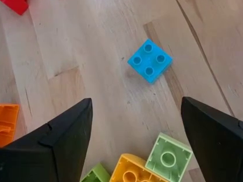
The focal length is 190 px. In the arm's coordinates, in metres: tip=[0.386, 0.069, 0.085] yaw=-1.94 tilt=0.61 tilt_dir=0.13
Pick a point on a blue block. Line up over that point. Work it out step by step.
Blue block: pixel (150, 59)
Going straight down, the gripper lands at: (161, 108)
Gap right in the image ≈ -0.006 m
Gap up in the image ≈ 0.047 m
Image right, in the arm's axes = (cos(yaw), sin(yaw)) = (cos(-1.94), sin(-1.94)) = (-0.361, -0.933)
Image up, in the arm's axes = (-sin(yaw), cos(yaw)) = (0.933, -0.361)
Move = gap right × image right + gap up × image up = -0.006 × (-0.361, -0.933) + 0.047 × (0.933, -0.361) = (0.046, -0.011) m
Target = tip + move = (0.386, 0.069) + (0.046, -0.011) = (0.432, 0.058) m
Distance to move = √(0.046² + (-0.011)²) = 0.047 m
Lined up before moving (within 0.02 m)? 0.047 ≥ 0.02, so no
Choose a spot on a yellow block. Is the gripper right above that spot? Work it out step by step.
Yellow block: pixel (132, 172)
Going straight down, the gripper lands at: (161, 108)
Gap right in the image ≈ -0.024 m
Gap up in the image ≈ -0.057 m
Image right, in the arm's axes = (cos(yaw), sin(yaw)) = (cos(-1.94), sin(-1.94)) = (-0.361, -0.933)
Image up, in the arm's axes = (-sin(yaw), cos(yaw)) = (0.933, -0.361)
Move = gap right × image right + gap up × image up = -0.024 × (-0.361, -0.933) + (-0.057) × (0.933, -0.361) = (-0.045, 0.043) m
Target = tip + move = (0.386, 0.069) + (-0.045, 0.043) = (0.341, 0.112) m
Distance to move = √((-0.045)² + 0.043²) = 0.062 m
Lined up (within 0.02 m)? 0.062 ≥ 0.02, so no
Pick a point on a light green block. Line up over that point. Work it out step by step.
Light green block: pixel (168, 158)
Going straight down, the gripper lands at: (161, 108)
Gap right in the image ≈ 0.008 m
Gap up in the image ≈ -0.044 m
Image right, in the arm's axes = (cos(yaw), sin(yaw)) = (cos(-1.94), sin(-1.94)) = (-0.361, -0.933)
Image up, in the arm's axes = (-sin(yaw), cos(yaw)) = (0.933, -0.361)
Move = gap right × image right + gap up × image up = 0.008 × (-0.361, -0.933) + (-0.044) × (0.933, -0.361) = (-0.044, 0.008) m
Target = tip + move = (0.386, 0.069) + (-0.044, 0.008) = (0.342, 0.077) m
Distance to move = √((-0.044)² + 0.008²) = 0.045 m
Lined up before moving (within 0.02 m)? 0.045 ≥ 0.02, so no
